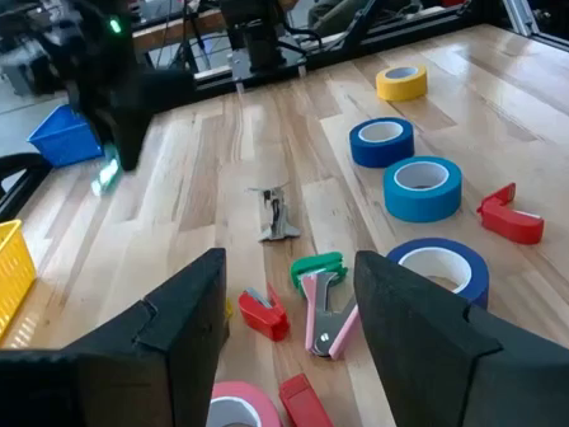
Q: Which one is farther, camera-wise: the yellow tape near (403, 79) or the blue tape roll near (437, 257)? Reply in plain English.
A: The yellow tape, by depth.
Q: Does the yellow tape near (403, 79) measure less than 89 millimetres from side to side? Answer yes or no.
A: yes
